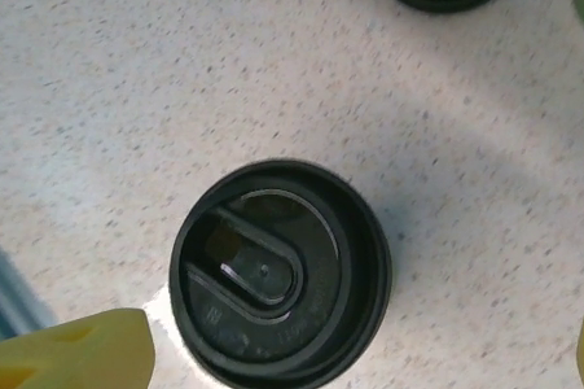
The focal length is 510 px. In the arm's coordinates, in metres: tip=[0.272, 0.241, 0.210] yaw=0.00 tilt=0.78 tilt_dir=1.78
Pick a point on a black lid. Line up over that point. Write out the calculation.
Black lid: at (281, 269)
Going straight down, the gripper lands at: (437, 313)
Offset right in the picture ≈ -0.047 m
Offset up in the picture ≈ 0.017 m
Picture right, in the arm's axes = (cos(yaw), sin(yaw)) = (cos(0.00), sin(0.00)) = (1.000, 0.000)
Picture up, in the arm's axes = (-sin(yaw), cos(yaw)) = (0.000, 1.000)
Move = offset right · picture right + offset up · picture up = -0.047 · (1.000, 0.000) + 0.017 · (0.000, 1.000) = (-0.047, 0.017) m
New position = tip + move = (0.272, 0.241) + (-0.047, 0.017) = (0.225, 0.258) m
Distance to move = √((-0.047)² + 0.017²) = 0.050 m
Lined up before the move (within 0.02 m)? 0.050 ≥ 0.02, so no
